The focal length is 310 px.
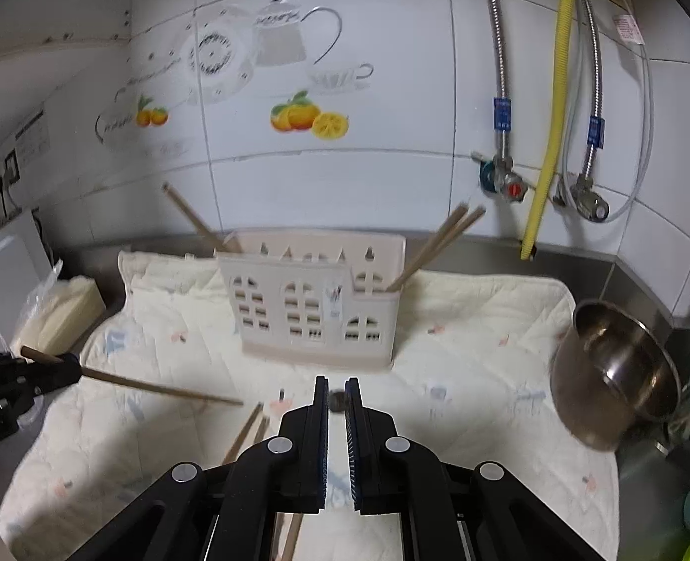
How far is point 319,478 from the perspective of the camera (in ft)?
0.22

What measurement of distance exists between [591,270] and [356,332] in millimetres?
390

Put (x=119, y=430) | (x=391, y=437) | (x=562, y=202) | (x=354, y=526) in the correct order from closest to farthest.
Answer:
(x=391, y=437), (x=354, y=526), (x=119, y=430), (x=562, y=202)

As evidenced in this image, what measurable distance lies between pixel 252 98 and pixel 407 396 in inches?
16.19

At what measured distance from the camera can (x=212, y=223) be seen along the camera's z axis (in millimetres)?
442

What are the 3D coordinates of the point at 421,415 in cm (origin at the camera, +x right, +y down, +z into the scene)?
(8.1, 13.8, 28.9)

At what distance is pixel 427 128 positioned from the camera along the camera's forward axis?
0.34 m

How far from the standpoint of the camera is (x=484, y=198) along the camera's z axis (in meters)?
0.38

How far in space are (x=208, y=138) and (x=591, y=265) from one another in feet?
1.97

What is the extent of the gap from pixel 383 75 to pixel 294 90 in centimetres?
11.1

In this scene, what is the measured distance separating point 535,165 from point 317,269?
12.78 inches

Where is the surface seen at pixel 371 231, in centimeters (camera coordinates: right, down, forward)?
(3.8, -6.8, 42.4)

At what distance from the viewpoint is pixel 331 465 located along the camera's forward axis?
24.4 cm

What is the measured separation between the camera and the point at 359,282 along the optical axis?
0.35 m

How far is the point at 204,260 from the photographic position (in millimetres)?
421

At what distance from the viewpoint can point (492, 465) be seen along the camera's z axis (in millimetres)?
65

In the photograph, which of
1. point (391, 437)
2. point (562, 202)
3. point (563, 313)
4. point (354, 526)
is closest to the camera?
point (391, 437)

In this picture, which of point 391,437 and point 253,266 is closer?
point 391,437

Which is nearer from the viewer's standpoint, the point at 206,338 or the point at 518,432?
the point at 518,432

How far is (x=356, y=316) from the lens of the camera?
308 millimetres

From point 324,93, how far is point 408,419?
0.39 m

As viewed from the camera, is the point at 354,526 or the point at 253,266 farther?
the point at 253,266

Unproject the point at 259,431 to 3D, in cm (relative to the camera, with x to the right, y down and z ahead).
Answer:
(-8.5, 15.0, 27.2)
